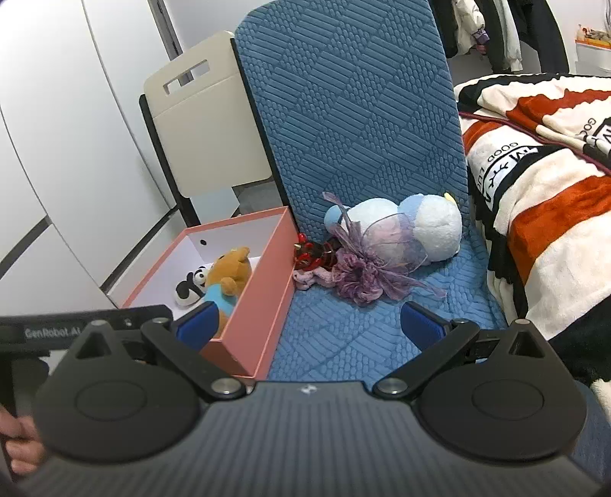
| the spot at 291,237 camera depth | 21.7 in |
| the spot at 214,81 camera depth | 19.4 in |
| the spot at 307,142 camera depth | 19.1 in |
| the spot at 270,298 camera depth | 17.0 in |
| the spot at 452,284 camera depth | 15.7 in |
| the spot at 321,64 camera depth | 16.2 in |
